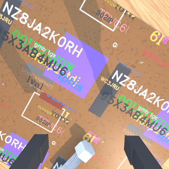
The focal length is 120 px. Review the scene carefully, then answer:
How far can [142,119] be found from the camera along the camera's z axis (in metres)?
0.183

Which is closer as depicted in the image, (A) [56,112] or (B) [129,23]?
(B) [129,23]

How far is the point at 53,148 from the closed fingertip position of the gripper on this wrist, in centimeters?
8.3

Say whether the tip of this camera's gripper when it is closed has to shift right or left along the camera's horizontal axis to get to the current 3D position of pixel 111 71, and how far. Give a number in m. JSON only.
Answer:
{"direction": "right", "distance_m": 0.036}

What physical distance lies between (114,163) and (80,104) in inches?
4.39

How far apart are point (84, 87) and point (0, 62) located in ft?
0.414

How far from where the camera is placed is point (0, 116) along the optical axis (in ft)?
0.622

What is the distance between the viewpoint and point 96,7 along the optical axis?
0.526 feet

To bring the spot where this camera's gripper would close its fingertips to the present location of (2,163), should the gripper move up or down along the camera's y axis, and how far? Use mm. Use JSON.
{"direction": "down", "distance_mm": 67}

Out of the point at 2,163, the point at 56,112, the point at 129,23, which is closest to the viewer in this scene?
the point at 129,23

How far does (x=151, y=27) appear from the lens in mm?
162

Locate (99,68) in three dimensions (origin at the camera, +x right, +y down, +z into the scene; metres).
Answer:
(0.021, -0.022, 0.173)

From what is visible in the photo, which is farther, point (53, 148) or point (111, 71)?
point (53, 148)

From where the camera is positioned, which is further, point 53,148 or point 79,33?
point 53,148

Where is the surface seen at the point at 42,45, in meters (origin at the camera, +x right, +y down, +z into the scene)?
(-0.058, -0.053, 0.170)

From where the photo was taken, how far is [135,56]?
169 mm

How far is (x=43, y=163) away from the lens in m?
0.201

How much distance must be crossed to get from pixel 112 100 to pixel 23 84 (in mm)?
132

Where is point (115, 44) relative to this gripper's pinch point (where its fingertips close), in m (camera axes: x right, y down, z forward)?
(0.040, -0.120, 0.025)

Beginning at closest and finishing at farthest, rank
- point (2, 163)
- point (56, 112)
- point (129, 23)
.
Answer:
point (129, 23)
point (56, 112)
point (2, 163)

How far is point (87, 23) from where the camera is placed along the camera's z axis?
0.164 meters

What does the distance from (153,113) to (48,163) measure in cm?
18.3

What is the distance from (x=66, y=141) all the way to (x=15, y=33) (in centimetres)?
17.5

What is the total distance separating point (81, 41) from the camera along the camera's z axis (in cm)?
16.8

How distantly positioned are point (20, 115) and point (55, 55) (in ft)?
0.350

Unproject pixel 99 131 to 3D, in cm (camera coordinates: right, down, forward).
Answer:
(2.3, 7.2, 18.8)

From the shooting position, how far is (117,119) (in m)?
0.184
